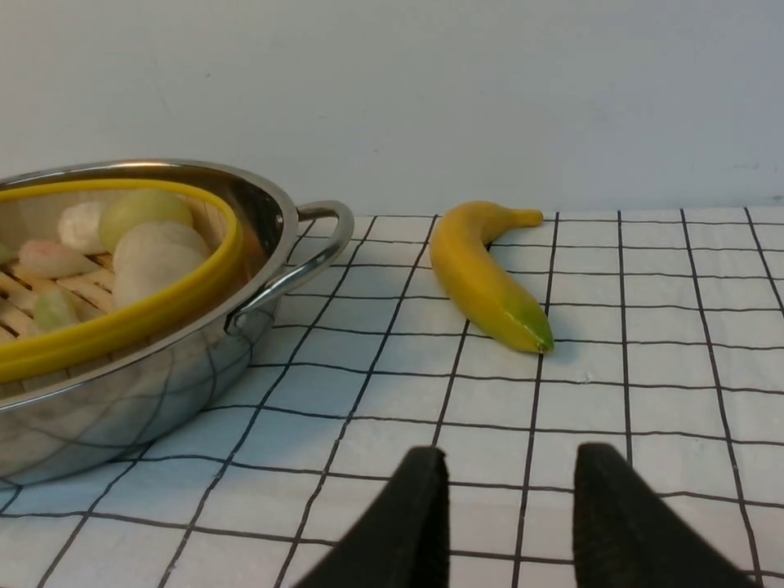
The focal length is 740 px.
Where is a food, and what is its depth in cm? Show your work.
Position in the image: (81, 217)
Edges: (81, 253), (82, 202)
Span in pixels = √((82 − 81)² + (253 − 202)²) = 51 px
Real span ≈ 3.1 cm
Depth = focal length × real span / span in pixels = 740 × 3.1 / 51 = 45.0 cm
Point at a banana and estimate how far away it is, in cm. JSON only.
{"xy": [483, 291], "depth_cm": 41.0}
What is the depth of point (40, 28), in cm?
51.8
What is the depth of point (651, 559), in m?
0.081
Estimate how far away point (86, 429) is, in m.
0.310
